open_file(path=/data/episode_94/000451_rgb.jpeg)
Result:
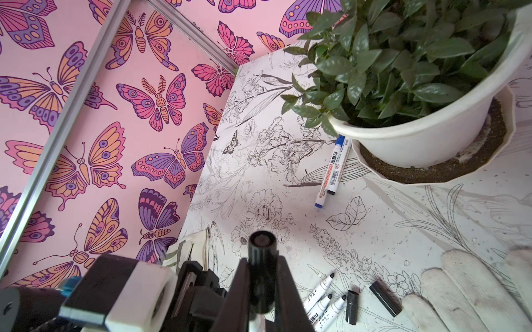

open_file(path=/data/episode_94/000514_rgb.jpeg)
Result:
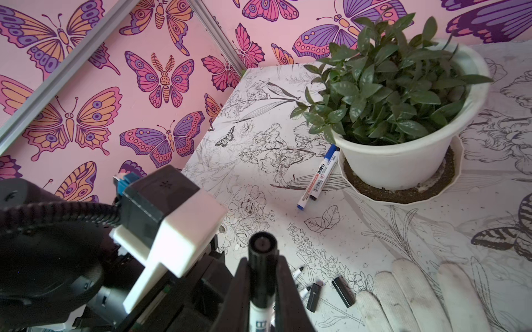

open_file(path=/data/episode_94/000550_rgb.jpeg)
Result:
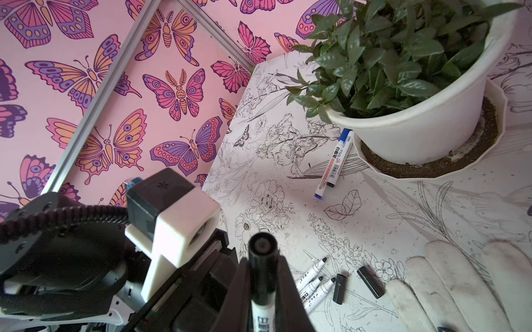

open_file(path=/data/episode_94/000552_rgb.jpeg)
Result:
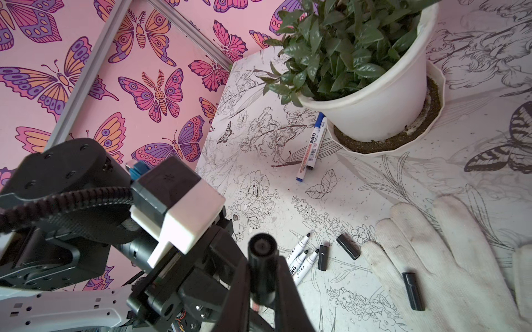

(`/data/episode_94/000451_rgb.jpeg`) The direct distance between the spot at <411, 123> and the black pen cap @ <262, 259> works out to 15 centimeters.
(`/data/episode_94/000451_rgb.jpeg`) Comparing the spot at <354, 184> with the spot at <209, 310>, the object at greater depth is the spot at <354, 184>.
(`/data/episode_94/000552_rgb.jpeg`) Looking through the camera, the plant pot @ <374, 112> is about 23 centimeters away.
